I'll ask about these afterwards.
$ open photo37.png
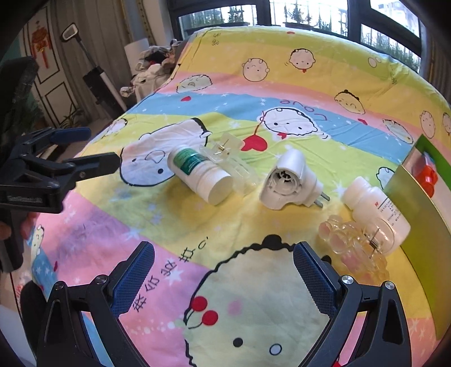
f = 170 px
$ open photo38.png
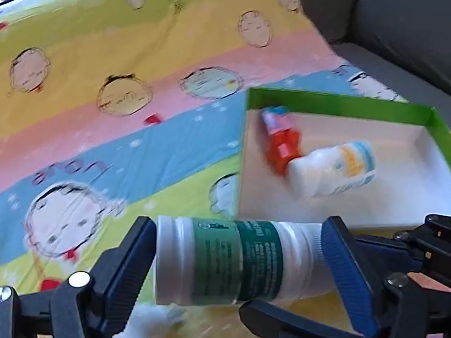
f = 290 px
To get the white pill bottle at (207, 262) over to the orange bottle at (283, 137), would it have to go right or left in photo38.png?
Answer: right
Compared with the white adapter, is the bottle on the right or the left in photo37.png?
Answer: left
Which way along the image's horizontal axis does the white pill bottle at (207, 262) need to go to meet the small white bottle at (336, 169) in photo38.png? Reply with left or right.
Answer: right
